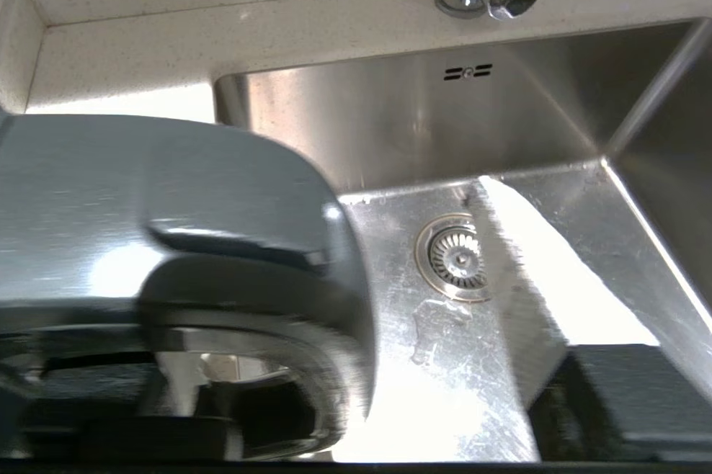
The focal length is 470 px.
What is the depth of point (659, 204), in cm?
54.9
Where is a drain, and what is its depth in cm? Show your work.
Position in the image: (449, 260)
Opposite edges: (440, 217), (457, 299)
Size in the image = √((457 − 440)² + (299 − 217)²) = 84 px
True size ≈ 10.4 cm
Distance from the camera = focal length × true size ÷ size in the image = 470 × 10.4 ÷ 84 = 58.2 cm
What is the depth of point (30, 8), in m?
0.43
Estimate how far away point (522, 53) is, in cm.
45.6
